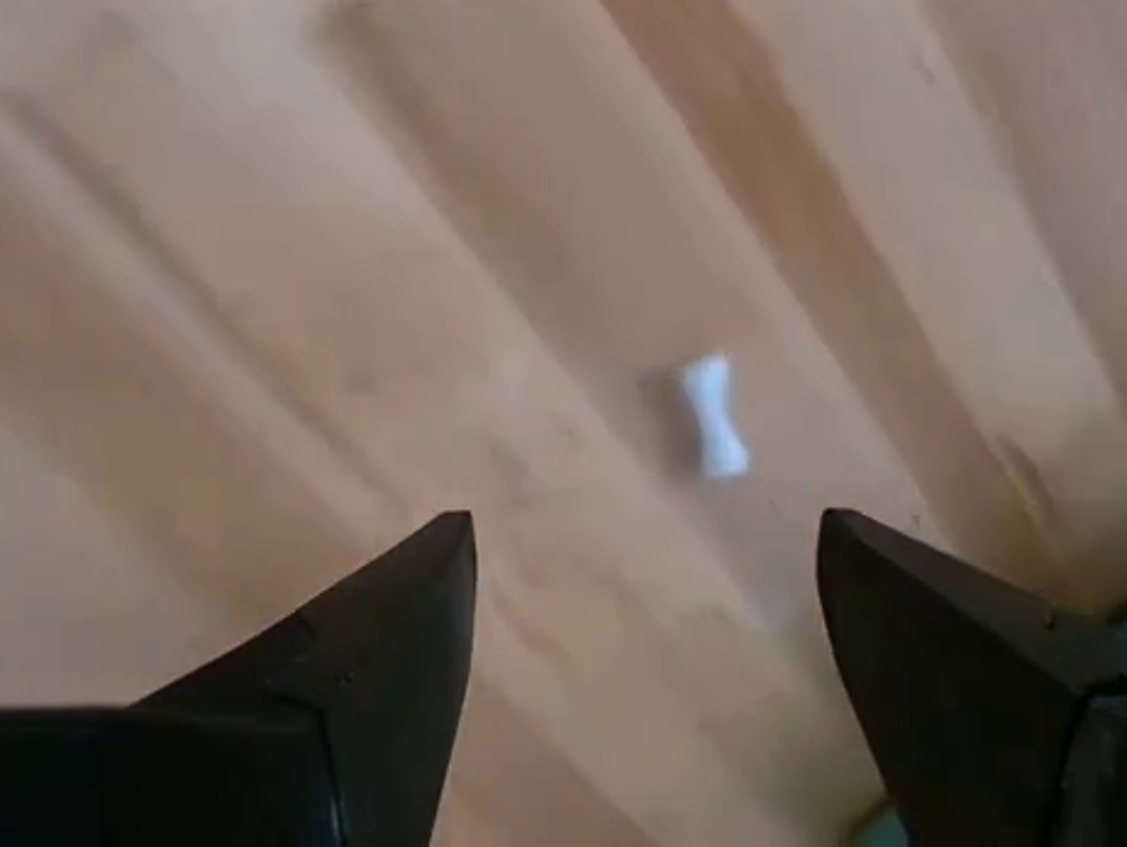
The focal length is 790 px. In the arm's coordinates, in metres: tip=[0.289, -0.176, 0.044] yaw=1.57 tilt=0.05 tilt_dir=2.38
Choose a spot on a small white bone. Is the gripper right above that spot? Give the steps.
Small white bone: at (706, 374)
Where the gripper would land: (628, 420)
Error right in the image ≈ 0.015 m
Error up in the image ≈ 0.009 m
Image right, in the arm's axes = (cos(yaw), sin(yaw)) = (cos(1.57), sin(1.57)) = (0.001, 1.000)
Image up, in the arm's axes = (-sin(yaw), cos(yaw)) = (-1.000, 0.001)
Move = error right × image right + error up × image up = 0.015 × (0.001, 1.000) + 0.009 × (-1.000, 0.001) = (-0.009, 0.015) m
Target = tip + move = (0.289, -0.176) + (-0.009, 0.015) = (0.280, -0.161) m
Length of the move = √((-0.009)² + 0.015²) = 0.017 m
Lined up (within 0.02 m)? 0.017 < 0.02, so yes
